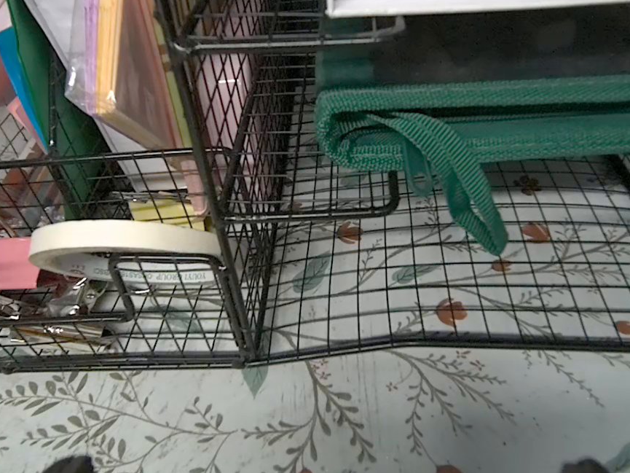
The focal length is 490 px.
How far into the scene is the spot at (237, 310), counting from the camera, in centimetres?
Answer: About 21.1 centimetres.
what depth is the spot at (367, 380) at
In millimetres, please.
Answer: About 227 millimetres.
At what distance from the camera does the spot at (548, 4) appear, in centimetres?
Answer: It's about 13.4 centimetres away.
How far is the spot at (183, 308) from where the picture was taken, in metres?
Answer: Maybe 0.262 metres.
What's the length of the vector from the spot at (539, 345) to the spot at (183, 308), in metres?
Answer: Estimated: 0.176 metres.
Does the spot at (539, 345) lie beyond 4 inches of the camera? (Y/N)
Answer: Y
